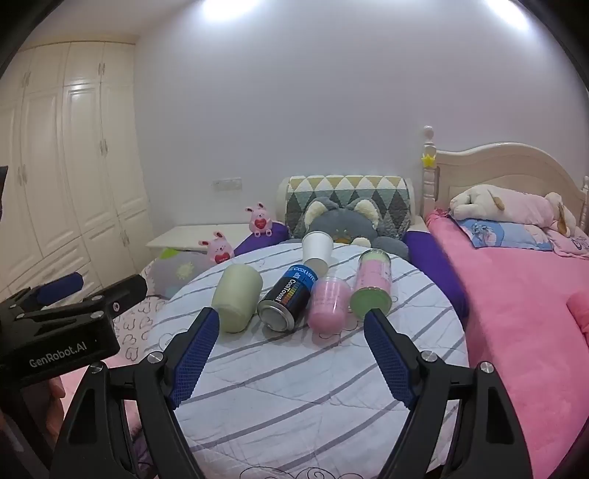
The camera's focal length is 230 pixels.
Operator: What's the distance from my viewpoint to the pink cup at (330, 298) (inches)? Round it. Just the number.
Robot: 12
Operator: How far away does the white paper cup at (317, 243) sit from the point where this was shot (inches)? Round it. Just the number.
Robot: 19
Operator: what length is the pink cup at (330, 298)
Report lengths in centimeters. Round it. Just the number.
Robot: 9
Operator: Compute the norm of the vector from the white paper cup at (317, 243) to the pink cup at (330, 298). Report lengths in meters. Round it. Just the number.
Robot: 0.18
